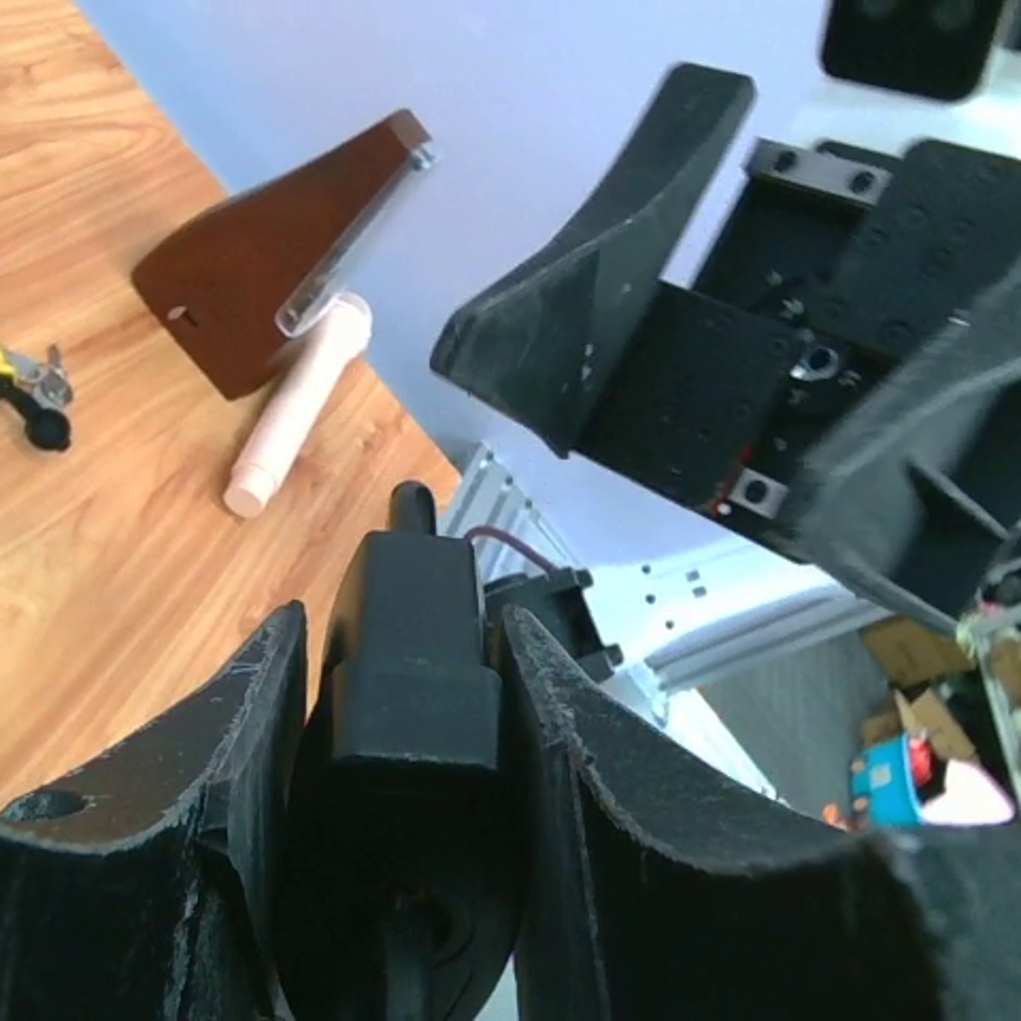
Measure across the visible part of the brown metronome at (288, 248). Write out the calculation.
Real size ~ 20.5 cm
Edges: (179, 341), (426, 132)
Size in the image = sqrt((426 - 179)**2 + (341 - 132)**2) = 324 px
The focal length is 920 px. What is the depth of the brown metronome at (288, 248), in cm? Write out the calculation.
Depth = focal length * real size / size in the image = 920 * 20.5 / 324 = 58.2 cm
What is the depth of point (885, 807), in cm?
346.6
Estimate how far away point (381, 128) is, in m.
0.515
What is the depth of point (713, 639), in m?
0.864
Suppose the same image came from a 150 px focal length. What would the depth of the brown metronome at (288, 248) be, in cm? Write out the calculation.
Depth = focal length * real size / size in the image = 150 * 20.5 / 324 = 9.5 cm
